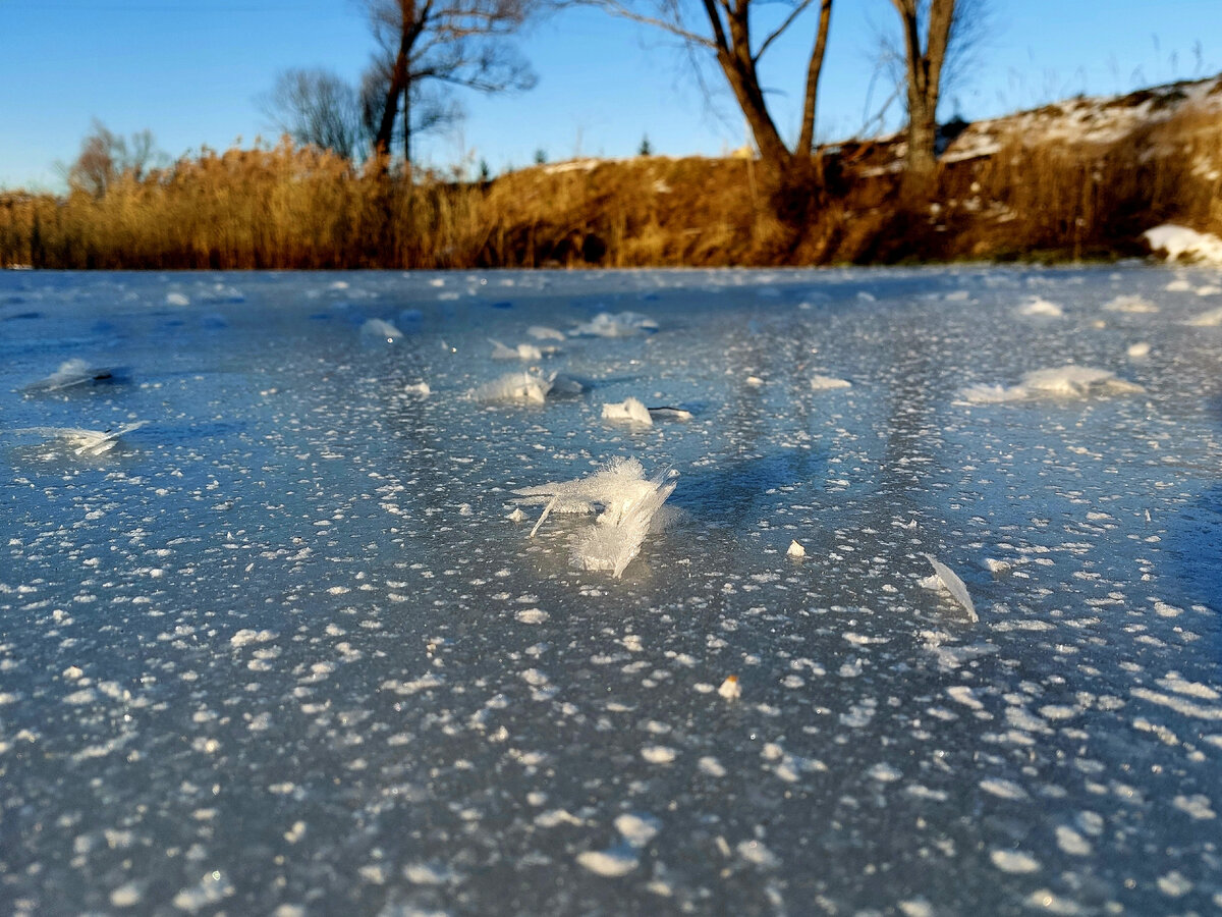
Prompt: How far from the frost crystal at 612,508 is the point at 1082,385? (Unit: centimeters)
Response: 31.7 cm.

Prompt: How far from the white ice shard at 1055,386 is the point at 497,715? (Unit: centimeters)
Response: 40.3 cm.

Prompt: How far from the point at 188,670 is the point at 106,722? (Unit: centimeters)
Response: 2.5 cm.

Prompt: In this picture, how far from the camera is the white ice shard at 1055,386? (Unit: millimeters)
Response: 647 mm.

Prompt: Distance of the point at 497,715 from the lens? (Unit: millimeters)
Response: 343 mm.

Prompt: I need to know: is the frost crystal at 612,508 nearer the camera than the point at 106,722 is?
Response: No.

